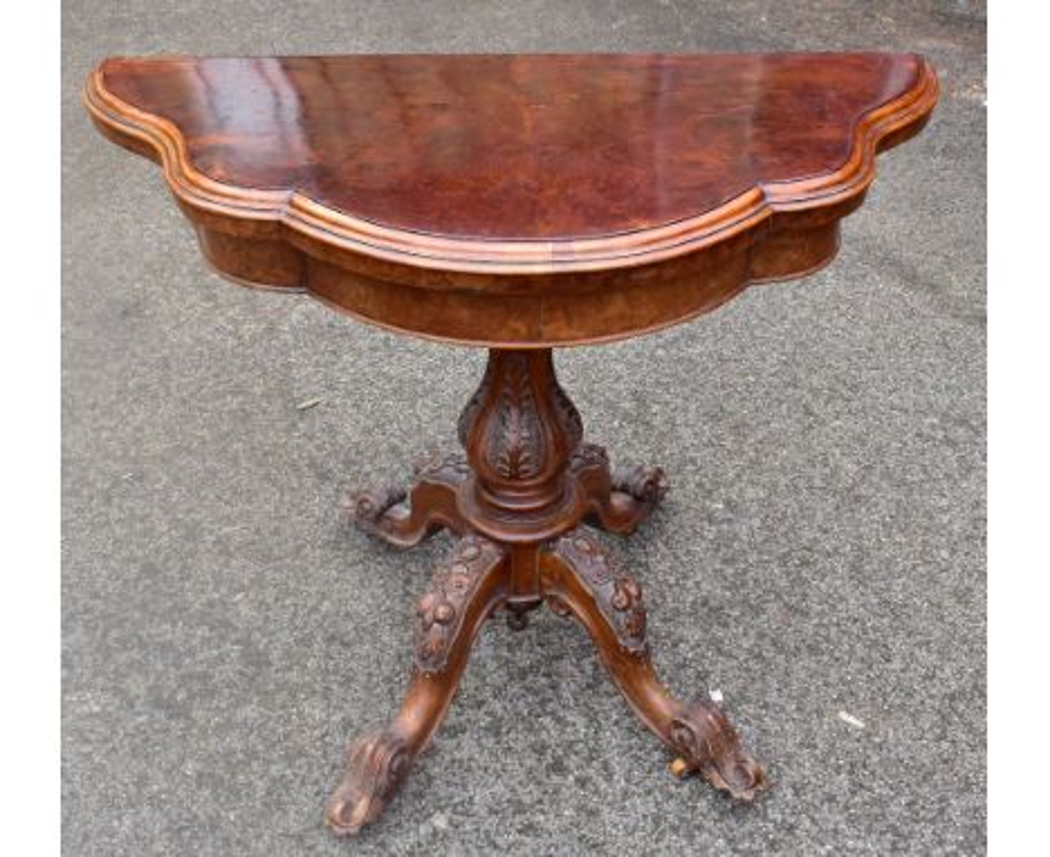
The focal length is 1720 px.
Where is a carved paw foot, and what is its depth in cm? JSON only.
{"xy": [369, 781], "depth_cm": 192.0}
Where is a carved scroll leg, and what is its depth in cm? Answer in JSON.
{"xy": [429, 683], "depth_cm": 197.3}
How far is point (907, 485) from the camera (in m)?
2.405
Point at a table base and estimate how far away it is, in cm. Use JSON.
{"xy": [523, 575], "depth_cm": 207.6}
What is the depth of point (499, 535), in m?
2.036
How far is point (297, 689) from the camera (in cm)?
209.3
